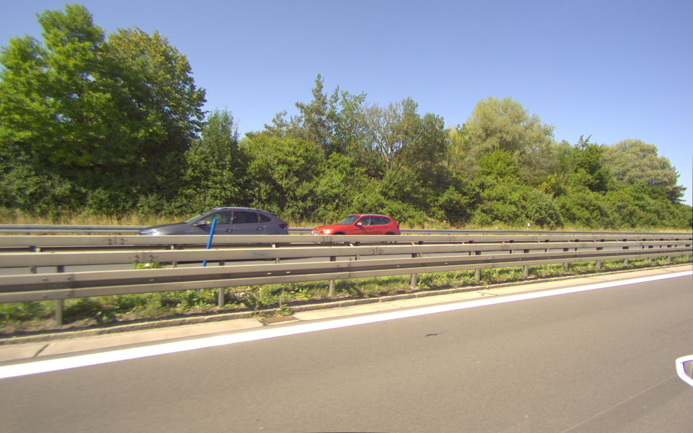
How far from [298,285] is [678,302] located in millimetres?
7306

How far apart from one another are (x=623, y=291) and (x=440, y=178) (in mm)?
28705

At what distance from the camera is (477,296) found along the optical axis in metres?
7.09

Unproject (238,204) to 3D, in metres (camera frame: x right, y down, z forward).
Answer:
(-7.43, -0.98, 23.88)

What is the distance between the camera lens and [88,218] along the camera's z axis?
707 inches

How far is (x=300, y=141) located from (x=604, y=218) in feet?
152

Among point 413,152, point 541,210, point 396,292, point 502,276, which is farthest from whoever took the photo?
point 541,210

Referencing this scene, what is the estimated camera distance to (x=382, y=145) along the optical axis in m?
32.7

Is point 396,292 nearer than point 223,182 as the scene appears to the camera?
Yes

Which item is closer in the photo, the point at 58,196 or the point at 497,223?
the point at 58,196

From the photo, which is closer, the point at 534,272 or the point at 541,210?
the point at 534,272

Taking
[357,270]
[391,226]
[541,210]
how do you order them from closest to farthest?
[357,270], [391,226], [541,210]

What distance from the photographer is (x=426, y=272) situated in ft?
26.7

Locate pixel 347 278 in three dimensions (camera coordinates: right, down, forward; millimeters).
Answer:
(-39, 1138, 7151)

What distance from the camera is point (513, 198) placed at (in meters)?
39.6

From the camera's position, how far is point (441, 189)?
34668mm

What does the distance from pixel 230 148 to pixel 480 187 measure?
85.5ft

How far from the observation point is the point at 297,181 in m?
26.7

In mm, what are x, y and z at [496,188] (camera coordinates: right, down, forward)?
(16368, -3302, 39379)

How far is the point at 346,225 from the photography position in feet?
38.9

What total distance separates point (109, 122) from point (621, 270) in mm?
24981

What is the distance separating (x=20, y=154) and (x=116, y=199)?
15.2ft

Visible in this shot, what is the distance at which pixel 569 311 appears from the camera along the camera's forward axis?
6044mm
